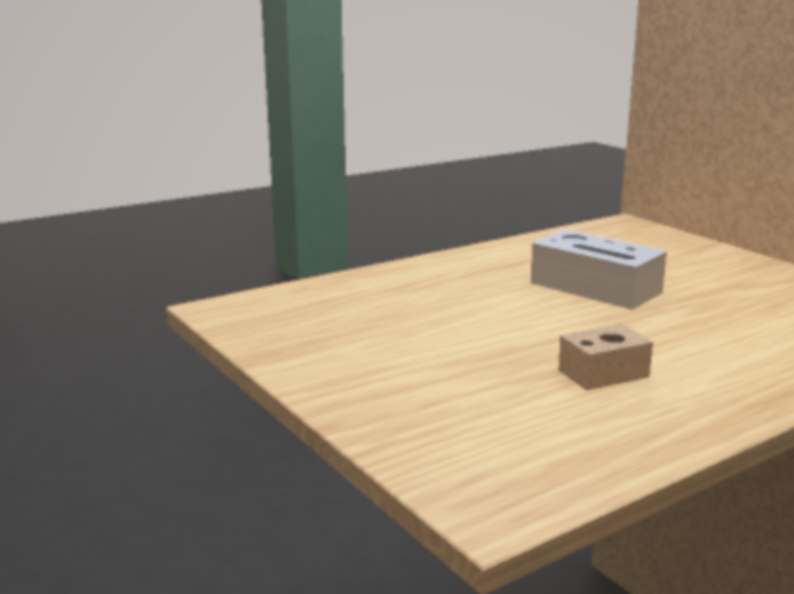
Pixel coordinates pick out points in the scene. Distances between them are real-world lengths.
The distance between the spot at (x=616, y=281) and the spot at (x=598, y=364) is 29 cm.
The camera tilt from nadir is 70 degrees.
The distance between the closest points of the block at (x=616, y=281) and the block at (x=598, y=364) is 18 cm.
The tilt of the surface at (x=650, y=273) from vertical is 1 degree.
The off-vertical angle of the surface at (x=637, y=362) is 0 degrees.
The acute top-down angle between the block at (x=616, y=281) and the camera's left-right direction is 42 degrees.
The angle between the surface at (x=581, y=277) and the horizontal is 90 degrees.
